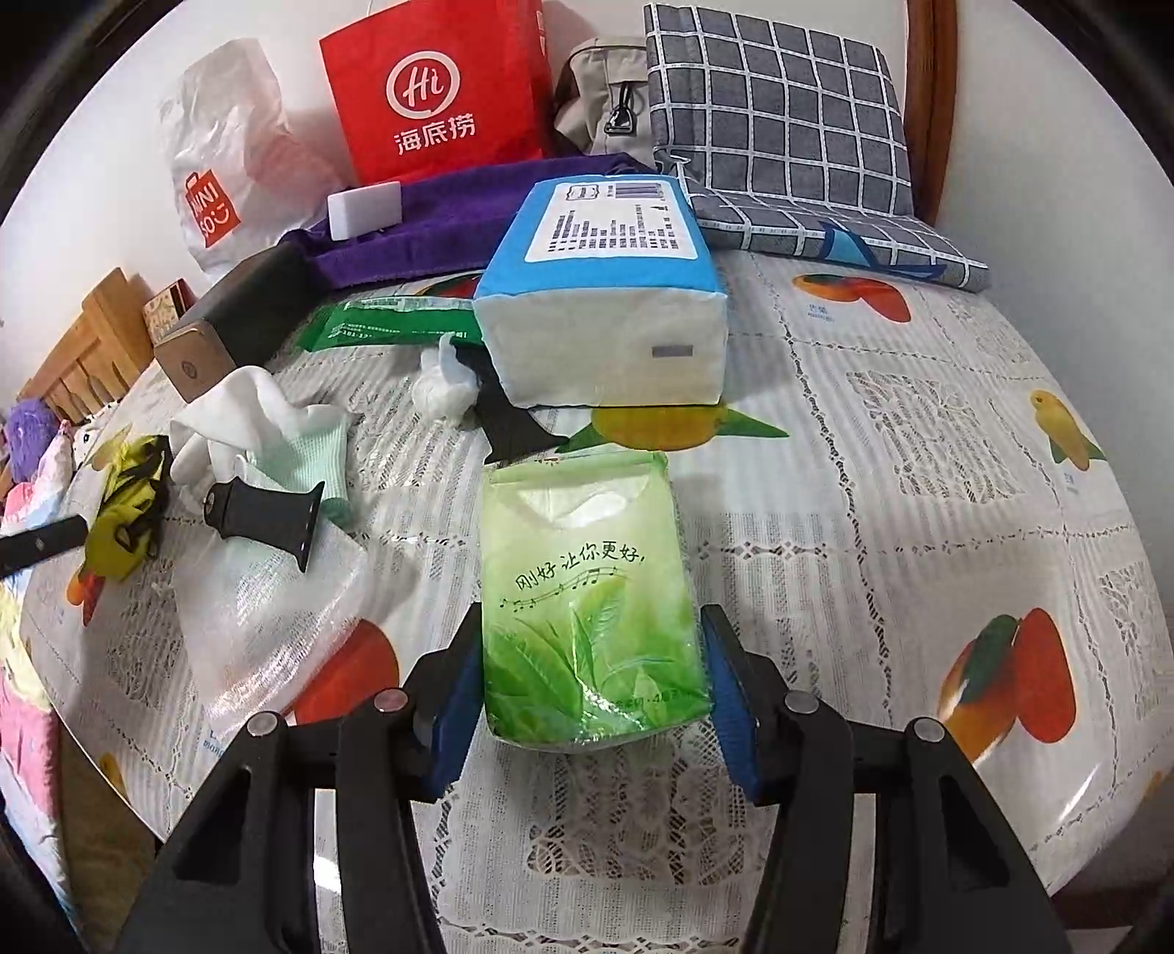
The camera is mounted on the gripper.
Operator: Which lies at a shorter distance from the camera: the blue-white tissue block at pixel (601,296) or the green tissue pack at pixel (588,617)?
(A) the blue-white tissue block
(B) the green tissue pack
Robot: (B) the green tissue pack
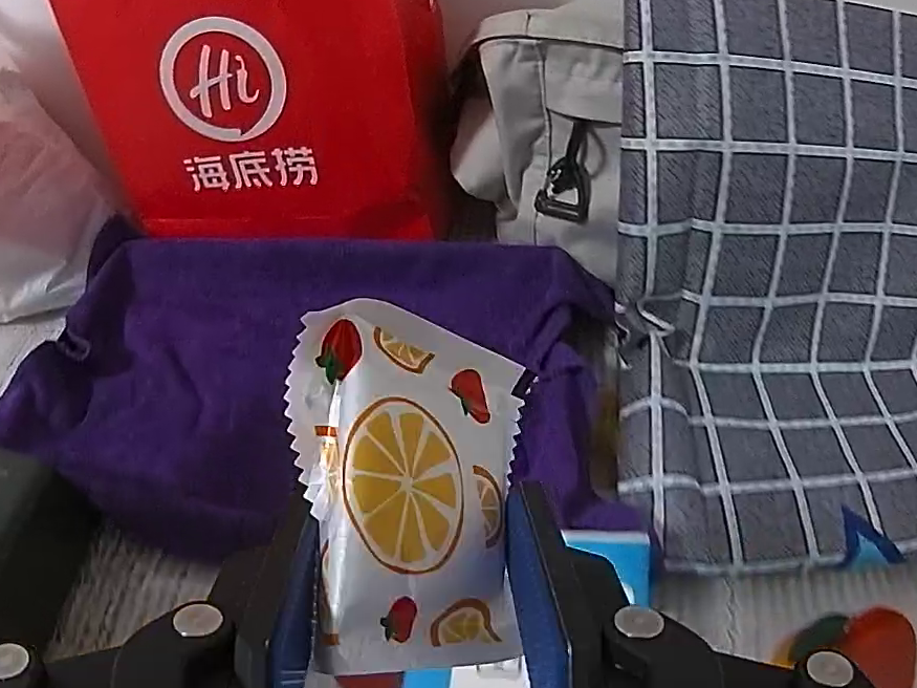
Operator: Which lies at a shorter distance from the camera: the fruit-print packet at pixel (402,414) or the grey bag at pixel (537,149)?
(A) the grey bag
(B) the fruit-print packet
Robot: (B) the fruit-print packet
